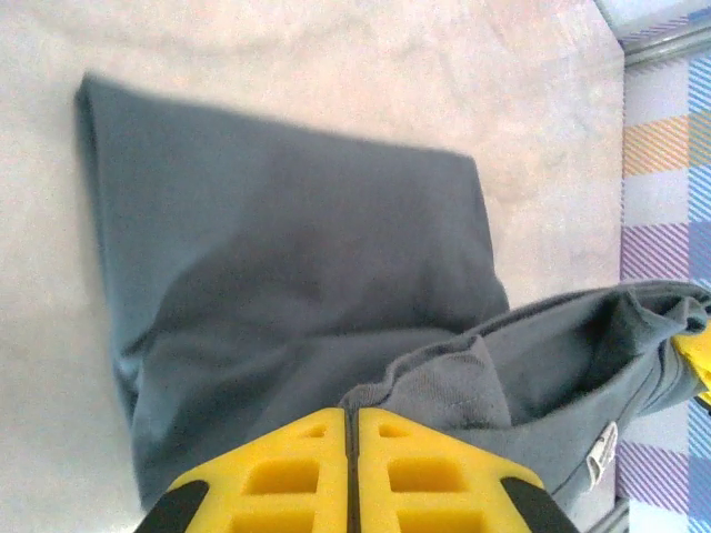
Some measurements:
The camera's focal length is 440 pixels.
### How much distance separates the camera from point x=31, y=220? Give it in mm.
I'd estimate 149 mm.

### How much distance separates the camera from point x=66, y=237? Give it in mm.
I'd estimate 157 mm.

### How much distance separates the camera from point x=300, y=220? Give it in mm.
I'd estimate 218 mm.

